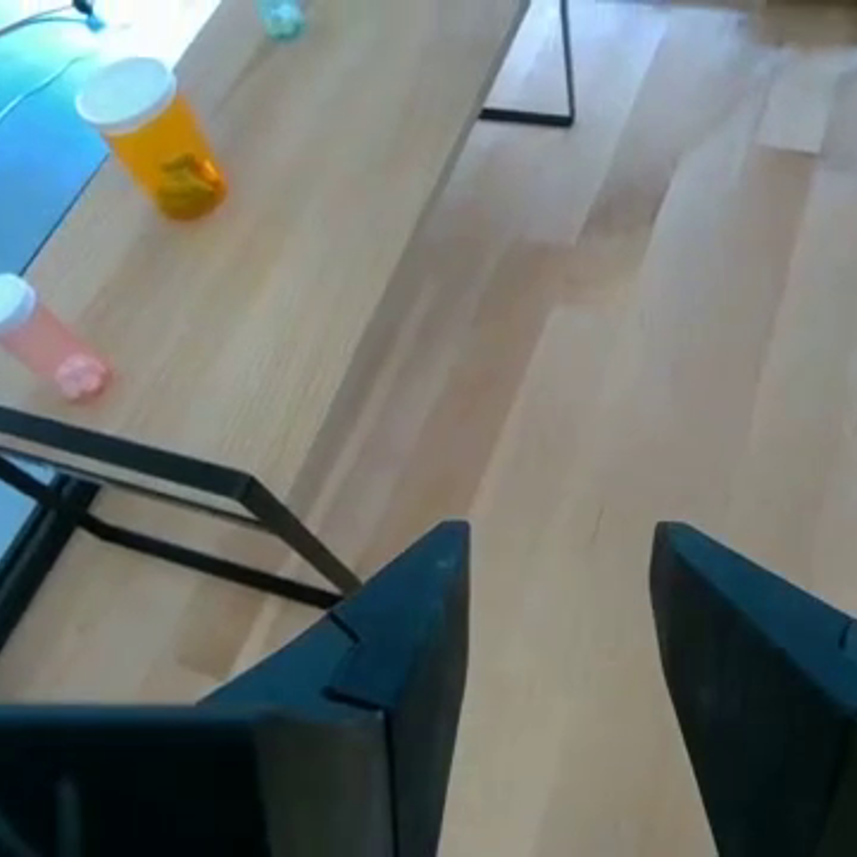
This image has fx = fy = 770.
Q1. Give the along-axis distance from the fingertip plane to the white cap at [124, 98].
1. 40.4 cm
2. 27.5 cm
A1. 2. 27.5 cm

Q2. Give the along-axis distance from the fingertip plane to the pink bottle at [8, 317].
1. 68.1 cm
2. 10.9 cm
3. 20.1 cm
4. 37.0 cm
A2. 3. 20.1 cm

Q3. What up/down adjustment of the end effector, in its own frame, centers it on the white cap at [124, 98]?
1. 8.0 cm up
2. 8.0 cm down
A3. 1. 8.0 cm up

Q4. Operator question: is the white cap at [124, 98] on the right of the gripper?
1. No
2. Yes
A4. 1. No

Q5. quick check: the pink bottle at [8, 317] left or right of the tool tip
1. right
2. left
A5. 2. left

